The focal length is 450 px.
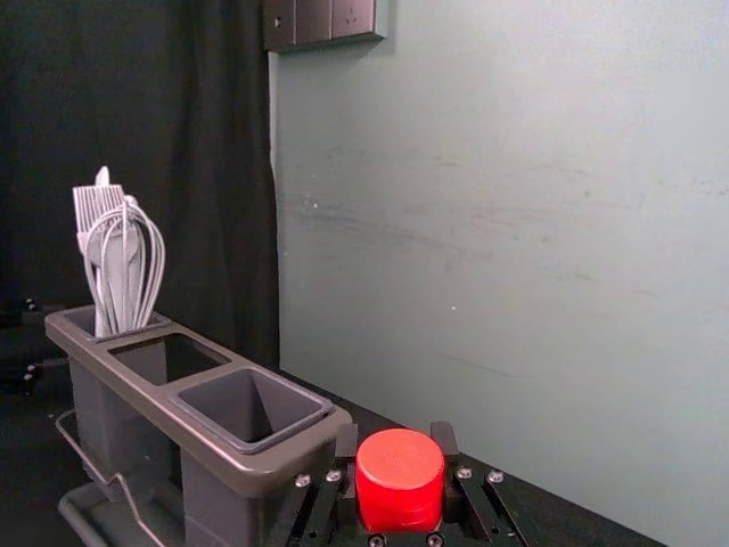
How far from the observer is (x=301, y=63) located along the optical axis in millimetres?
833

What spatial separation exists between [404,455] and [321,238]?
2.571 ft

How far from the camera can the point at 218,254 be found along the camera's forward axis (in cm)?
90.8

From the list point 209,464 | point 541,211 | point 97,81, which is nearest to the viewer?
point 209,464

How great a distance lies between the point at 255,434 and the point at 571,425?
585 mm

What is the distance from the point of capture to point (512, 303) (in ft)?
2.260

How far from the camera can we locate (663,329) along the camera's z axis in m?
0.575

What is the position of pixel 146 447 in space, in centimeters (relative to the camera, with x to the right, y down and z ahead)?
(-14.9, 11.9, 30.6)

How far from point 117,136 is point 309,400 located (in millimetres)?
741

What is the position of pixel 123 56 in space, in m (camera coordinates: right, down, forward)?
(-0.399, -0.362, 0.737)

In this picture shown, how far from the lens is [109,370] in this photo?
0.235 meters

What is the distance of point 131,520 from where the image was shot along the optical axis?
0.322 m

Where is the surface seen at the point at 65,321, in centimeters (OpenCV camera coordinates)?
(-19.3, 3.1, 28.8)

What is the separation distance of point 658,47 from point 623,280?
0.282m

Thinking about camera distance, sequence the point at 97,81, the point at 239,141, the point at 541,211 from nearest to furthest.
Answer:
the point at 541,211 → the point at 97,81 → the point at 239,141

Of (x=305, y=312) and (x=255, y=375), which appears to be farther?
(x=305, y=312)

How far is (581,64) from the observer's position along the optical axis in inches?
22.24

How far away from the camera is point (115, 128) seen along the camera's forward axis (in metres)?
0.759

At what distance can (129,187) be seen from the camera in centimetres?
79.5

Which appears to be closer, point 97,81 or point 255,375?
point 255,375

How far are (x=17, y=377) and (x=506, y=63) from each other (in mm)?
662

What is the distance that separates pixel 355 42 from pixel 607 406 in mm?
695
